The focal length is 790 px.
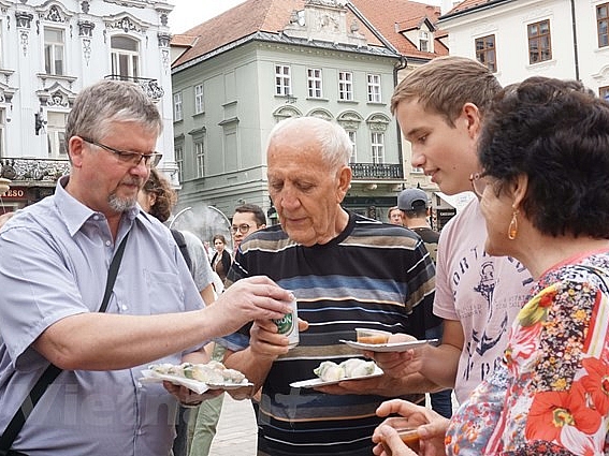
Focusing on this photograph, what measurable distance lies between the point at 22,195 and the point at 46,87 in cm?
367

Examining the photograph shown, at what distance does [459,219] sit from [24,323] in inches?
53.3

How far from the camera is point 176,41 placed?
120 feet

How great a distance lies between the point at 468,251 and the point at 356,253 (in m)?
0.46

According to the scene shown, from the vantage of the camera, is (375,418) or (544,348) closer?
(544,348)

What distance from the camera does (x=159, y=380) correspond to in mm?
2330

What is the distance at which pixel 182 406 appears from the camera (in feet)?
8.60

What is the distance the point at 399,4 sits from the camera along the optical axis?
41052mm

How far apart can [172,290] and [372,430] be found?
2.69 feet

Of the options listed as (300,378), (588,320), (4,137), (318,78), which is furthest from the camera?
(318,78)

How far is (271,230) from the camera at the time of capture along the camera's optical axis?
293 cm

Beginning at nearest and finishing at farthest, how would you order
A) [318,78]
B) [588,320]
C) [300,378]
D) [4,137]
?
1. [588,320]
2. [300,378]
3. [4,137]
4. [318,78]

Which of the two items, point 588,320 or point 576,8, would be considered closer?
point 588,320

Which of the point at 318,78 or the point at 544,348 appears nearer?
the point at 544,348

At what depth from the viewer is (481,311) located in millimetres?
2329

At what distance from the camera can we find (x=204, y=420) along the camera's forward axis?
221 inches

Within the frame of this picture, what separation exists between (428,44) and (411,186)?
765 cm

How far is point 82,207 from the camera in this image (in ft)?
8.13

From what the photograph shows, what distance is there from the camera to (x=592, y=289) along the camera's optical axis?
140 cm

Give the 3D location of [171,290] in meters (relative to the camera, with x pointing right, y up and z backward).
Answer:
(-0.44, -0.20, -2.61)

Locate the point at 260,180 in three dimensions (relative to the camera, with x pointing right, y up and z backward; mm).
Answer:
(-1745, 1874, -31517)

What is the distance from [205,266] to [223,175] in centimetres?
2939

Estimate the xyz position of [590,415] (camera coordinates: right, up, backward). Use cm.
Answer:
(49, -32, -136)
